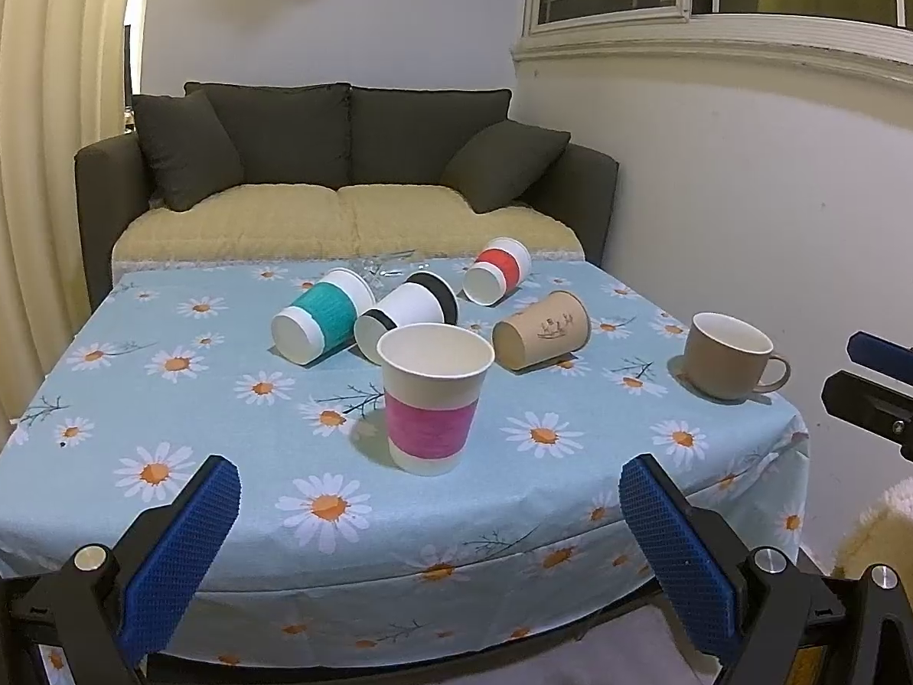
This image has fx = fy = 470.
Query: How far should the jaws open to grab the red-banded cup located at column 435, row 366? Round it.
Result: 6 cm
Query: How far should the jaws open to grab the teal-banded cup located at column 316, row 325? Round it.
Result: 6 cm
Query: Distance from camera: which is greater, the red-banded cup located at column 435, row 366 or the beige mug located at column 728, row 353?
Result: the beige mug
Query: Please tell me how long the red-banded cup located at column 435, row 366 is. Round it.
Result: 10 cm
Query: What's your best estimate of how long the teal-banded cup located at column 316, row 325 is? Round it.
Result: 11 cm
